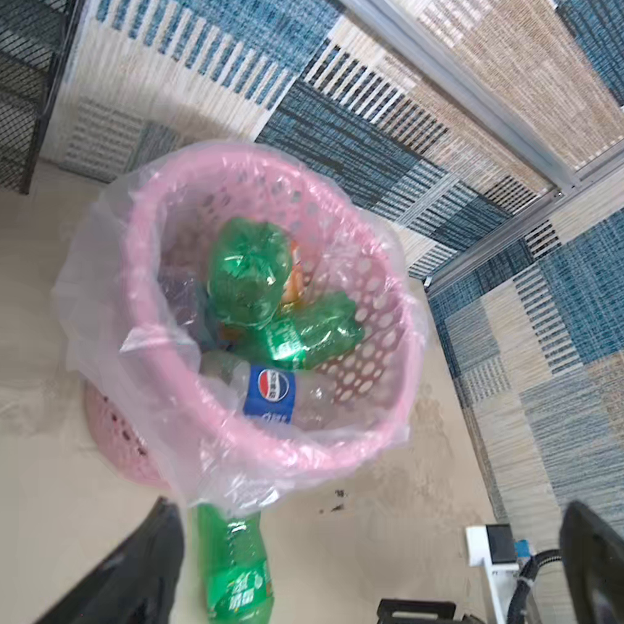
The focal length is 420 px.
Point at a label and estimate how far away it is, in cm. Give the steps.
Pixel: (268, 405)
Endpoints: (248, 391), (294, 399)
Span in the image = √((294 − 248)² + (399 − 391)²) = 47 px
Real span ≈ 3.8 cm
Depth = focal length × real span ÷ span in the image = 420 × 3.8 ÷ 47 = 34.0 cm
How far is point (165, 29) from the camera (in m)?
0.44
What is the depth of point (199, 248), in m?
0.40
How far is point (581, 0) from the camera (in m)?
0.52
